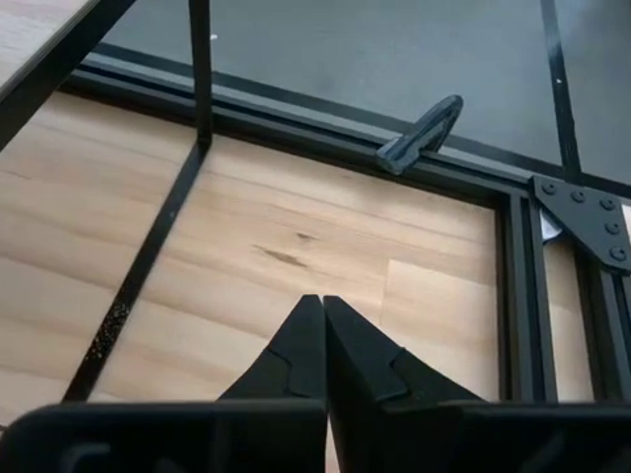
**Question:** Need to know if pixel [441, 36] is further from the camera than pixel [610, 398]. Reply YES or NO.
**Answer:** YES.

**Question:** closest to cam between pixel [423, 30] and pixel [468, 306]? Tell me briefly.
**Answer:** pixel [468, 306]

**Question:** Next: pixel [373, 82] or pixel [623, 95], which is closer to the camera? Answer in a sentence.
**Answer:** The closer one is pixel [373, 82].

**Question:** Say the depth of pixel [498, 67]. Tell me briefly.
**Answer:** 1.94 m.

